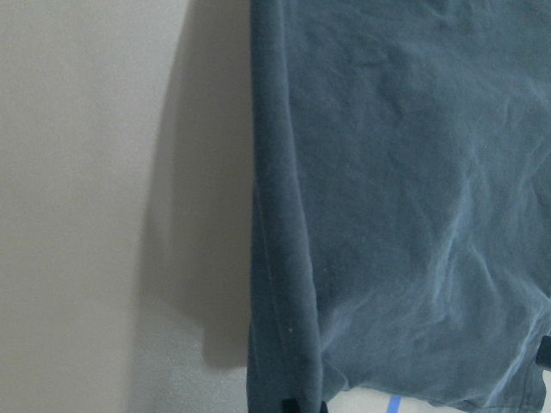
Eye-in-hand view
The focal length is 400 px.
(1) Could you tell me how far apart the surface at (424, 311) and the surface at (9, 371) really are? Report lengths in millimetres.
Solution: roughly 214 mm
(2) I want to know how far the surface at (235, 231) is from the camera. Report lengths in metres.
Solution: roughly 0.185 m
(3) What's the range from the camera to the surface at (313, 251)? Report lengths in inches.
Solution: roughly 7.9 in
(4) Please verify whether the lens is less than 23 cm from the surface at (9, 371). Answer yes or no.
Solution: yes
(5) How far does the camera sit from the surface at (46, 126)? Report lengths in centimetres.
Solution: roughly 14.3 cm
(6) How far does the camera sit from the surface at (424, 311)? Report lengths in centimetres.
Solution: roughly 24.6 cm
